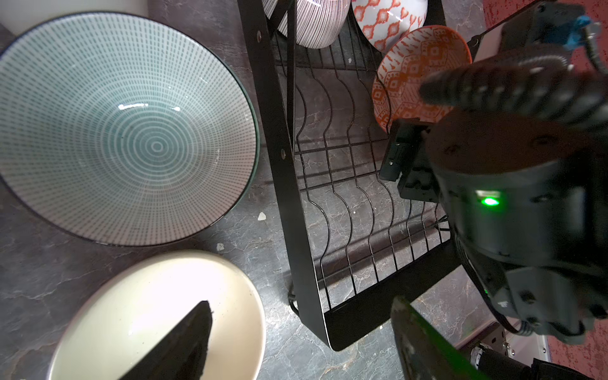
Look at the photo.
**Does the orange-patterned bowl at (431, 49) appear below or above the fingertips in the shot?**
above

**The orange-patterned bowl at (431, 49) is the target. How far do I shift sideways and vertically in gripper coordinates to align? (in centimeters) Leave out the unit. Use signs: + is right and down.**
15.9, -11.2

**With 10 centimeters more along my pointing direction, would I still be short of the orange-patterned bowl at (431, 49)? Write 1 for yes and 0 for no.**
1

